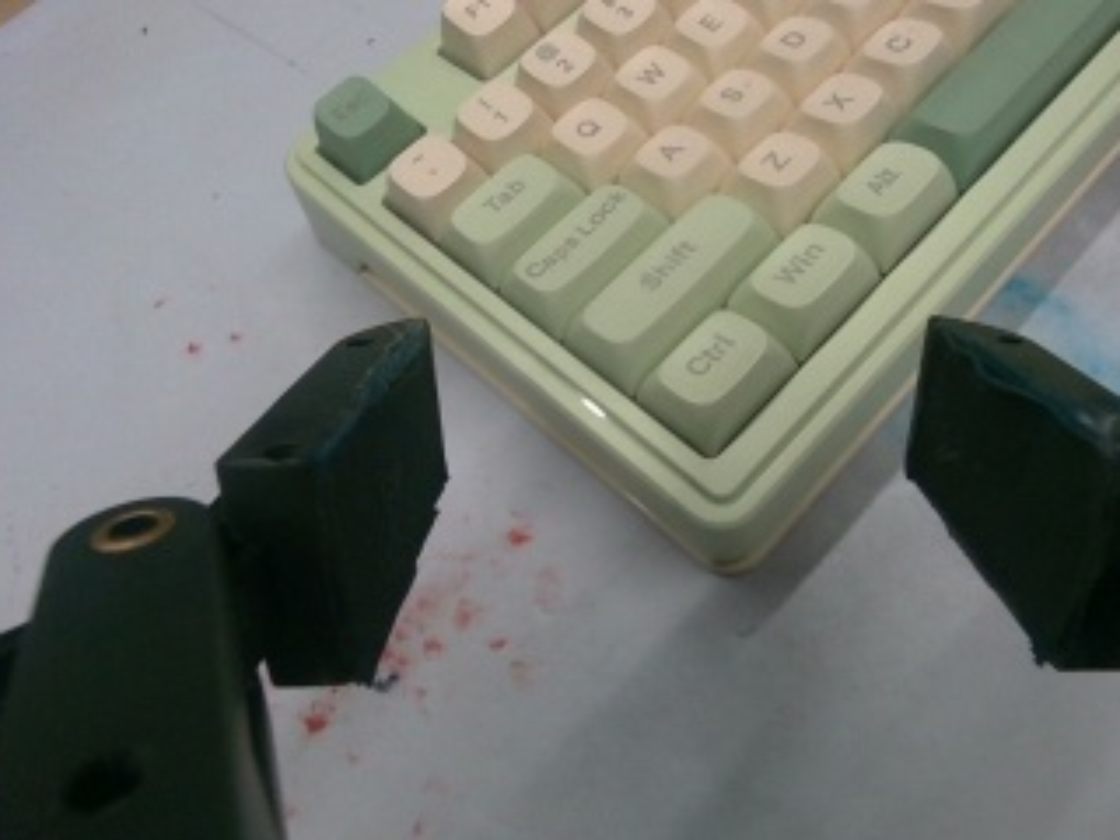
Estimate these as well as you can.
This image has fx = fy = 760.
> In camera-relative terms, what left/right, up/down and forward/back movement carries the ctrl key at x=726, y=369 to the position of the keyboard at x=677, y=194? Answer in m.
left 0.007 meters, up 0.035 meters, forward 0.021 meters
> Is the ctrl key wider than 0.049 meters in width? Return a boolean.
false
